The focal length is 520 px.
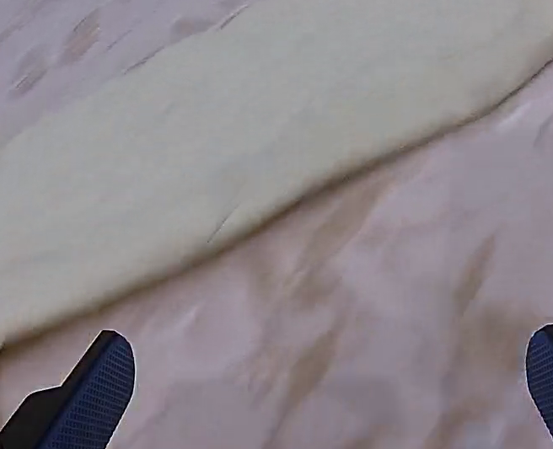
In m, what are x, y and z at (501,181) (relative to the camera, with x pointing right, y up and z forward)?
(0.095, 0.018, 0.208)

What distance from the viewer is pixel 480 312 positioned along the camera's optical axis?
0.183 metres

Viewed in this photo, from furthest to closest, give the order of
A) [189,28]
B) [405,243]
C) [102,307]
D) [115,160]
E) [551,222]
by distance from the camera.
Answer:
[189,28] > [115,160] > [102,307] > [405,243] > [551,222]

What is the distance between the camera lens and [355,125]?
246 mm

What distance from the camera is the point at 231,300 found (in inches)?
9.15

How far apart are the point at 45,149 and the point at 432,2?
0.270 metres

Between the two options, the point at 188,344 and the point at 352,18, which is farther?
the point at 352,18

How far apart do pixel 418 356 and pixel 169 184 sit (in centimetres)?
15.5

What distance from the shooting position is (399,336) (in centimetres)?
19.2

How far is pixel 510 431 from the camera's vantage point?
0.156 meters

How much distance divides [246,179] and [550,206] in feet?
0.463

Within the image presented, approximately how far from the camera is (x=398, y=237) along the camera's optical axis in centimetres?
21.6

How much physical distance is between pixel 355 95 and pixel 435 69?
0.139 feet

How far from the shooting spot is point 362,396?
0.186 metres

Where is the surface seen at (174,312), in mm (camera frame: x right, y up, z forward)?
(-48, -42, 241)

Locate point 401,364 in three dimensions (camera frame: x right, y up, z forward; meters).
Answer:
(0.046, -0.052, 0.186)

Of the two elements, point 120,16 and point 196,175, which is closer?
point 196,175

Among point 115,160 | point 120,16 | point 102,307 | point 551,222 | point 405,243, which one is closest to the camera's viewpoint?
point 551,222

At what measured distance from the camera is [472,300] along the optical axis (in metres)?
0.188

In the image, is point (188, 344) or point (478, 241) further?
point (188, 344)

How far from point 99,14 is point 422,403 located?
45.3 cm

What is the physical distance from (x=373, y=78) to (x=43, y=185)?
0.708ft

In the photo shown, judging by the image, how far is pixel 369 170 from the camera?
0.788 ft
